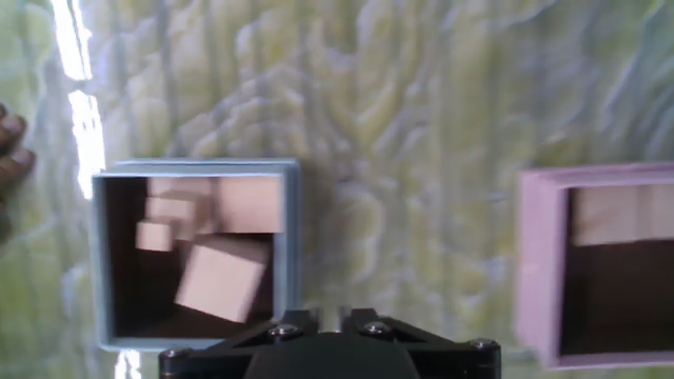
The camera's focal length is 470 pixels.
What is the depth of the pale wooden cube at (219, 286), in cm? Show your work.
Real size ≈ 6.5 cm
Opposite edges: (211, 314), (235, 239)
Size in the image = √((235 − 211)² + (314 − 239)²) = 79 px
Distance = focal length × real size / size in the image = 470 × 6.5 / 79 = 38.7 cm
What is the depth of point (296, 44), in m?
0.426
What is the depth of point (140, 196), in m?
0.439
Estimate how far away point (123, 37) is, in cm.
42.8
